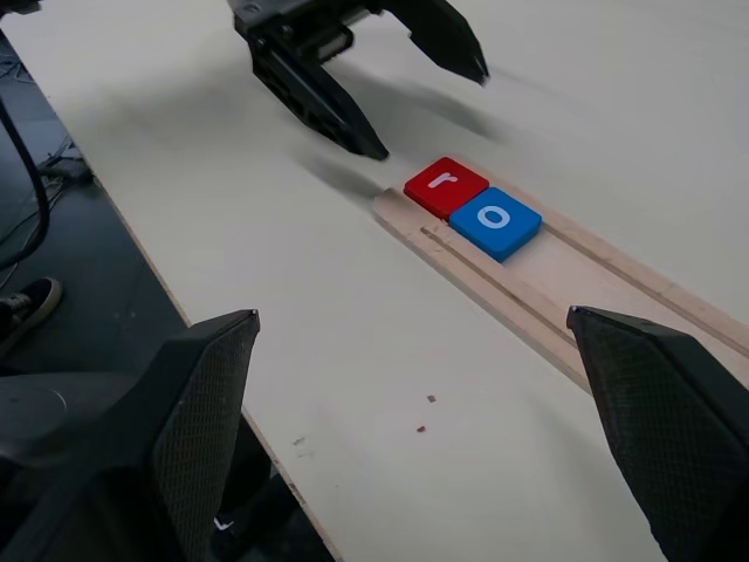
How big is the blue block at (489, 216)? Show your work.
Real size ~ 3.3 cm
Endpoints: (469, 202), (525, 242)
Size in pixels = sqrt((525 - 469)**2 + (242 - 202)**2) = 69 px
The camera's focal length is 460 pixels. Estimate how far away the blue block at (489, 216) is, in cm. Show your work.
Depth = focal length * real size / size in pixels = 460 * 3.3 / 69 = 22.0 cm
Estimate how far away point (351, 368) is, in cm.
18.4
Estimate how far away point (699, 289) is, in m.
0.19
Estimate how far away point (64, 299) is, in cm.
116.0
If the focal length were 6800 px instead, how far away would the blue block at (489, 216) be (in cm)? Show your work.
Depth = focal length * real size / size in pixels = 6800 * 3.3 / 69 = 325.2 cm
